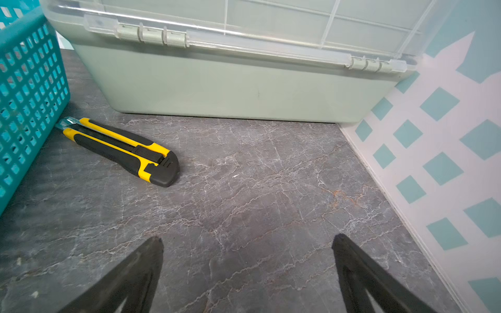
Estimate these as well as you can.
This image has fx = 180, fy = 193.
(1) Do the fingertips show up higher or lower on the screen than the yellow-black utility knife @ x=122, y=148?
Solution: Lower.
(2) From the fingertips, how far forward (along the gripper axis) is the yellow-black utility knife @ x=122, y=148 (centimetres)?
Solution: 11.2
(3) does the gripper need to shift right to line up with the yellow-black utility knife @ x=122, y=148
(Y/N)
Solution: N.
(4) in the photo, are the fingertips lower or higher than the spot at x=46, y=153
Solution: Lower.
